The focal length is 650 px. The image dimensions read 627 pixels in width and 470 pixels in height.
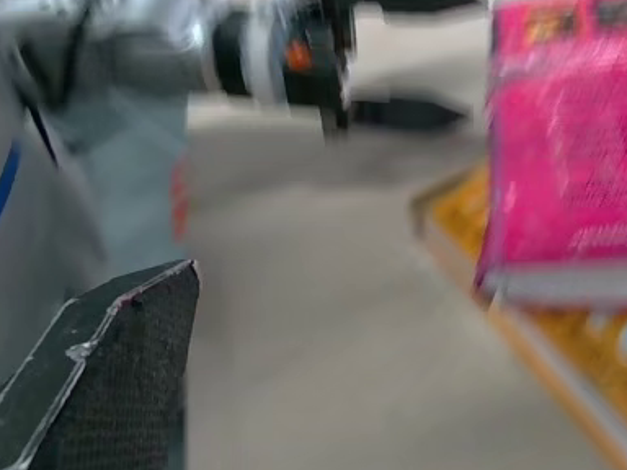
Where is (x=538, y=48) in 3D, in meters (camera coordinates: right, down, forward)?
(0.100, -0.083, 0.277)

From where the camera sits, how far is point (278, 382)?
251 millimetres

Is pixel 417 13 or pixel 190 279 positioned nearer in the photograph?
pixel 190 279

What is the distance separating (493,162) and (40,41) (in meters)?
0.258

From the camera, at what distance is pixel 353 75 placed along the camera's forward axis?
0.396 m

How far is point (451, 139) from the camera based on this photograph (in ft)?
1.064

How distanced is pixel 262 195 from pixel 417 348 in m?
0.135

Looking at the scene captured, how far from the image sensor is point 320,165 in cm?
34.3

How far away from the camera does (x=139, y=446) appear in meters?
0.078

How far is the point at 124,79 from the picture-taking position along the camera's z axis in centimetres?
36.8

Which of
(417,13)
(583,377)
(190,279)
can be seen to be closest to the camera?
(190,279)

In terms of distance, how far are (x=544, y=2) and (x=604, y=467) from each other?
21.7 centimetres

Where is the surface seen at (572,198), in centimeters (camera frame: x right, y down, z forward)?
(8.7, -1.2, 21.0)

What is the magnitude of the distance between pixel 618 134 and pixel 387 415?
0.130m

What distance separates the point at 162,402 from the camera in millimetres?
86

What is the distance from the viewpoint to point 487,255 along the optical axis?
8.61 inches

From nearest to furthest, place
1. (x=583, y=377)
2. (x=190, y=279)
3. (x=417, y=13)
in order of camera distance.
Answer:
(x=190, y=279) < (x=583, y=377) < (x=417, y=13)

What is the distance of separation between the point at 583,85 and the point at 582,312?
0.093m

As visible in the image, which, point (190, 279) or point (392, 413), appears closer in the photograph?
point (190, 279)

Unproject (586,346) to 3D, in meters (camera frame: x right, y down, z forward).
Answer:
(0.092, 0.038, 0.211)

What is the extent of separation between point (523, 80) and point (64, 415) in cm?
24.3

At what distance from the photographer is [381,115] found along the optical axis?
1.124 ft
